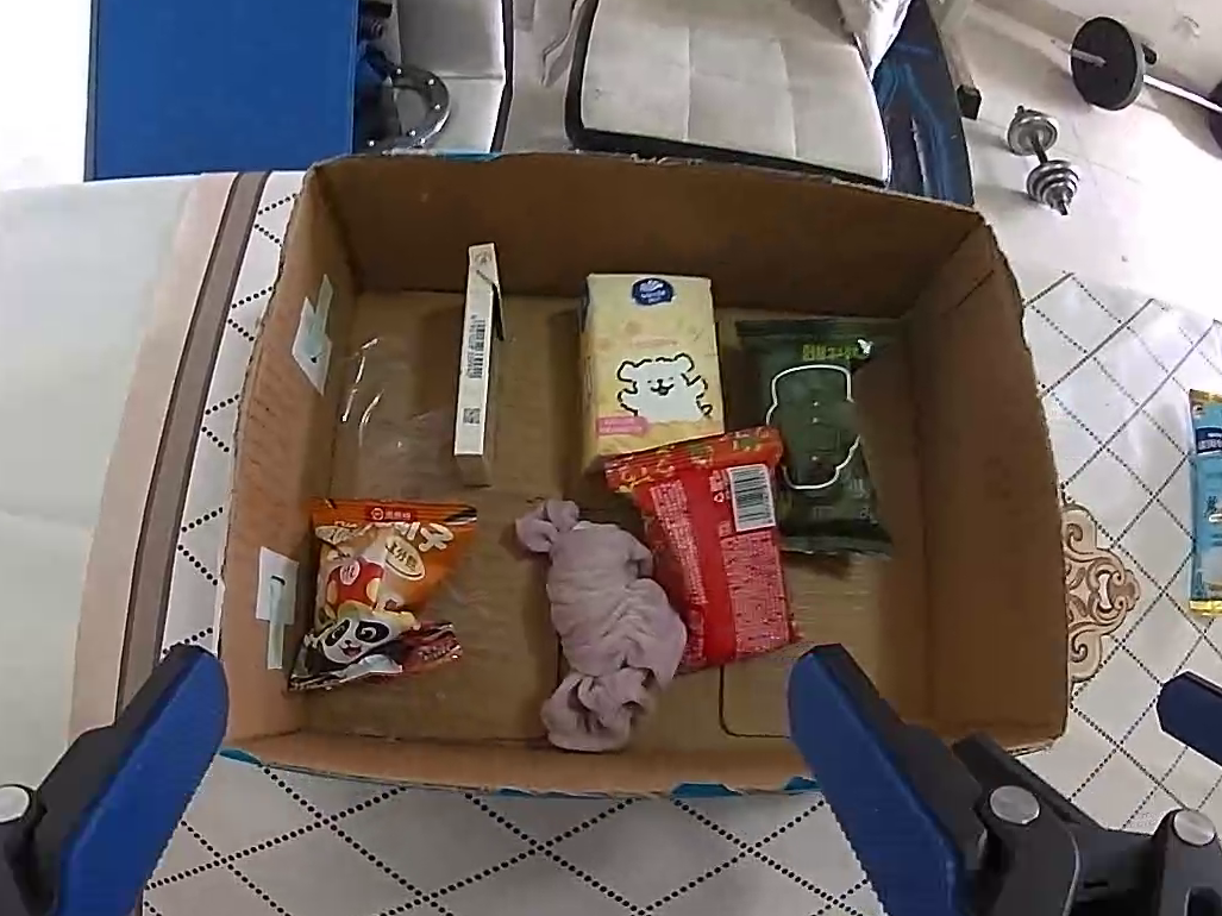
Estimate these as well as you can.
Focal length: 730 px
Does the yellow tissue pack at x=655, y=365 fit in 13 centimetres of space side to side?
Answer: yes
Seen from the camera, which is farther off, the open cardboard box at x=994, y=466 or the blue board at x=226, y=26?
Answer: the blue board
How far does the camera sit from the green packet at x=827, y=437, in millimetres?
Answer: about 328 millimetres
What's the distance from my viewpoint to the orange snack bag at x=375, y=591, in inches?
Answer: about 11.7 inches
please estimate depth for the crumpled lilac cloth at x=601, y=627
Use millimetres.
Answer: about 307 millimetres
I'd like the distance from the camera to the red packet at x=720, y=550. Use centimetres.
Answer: about 31.7 centimetres
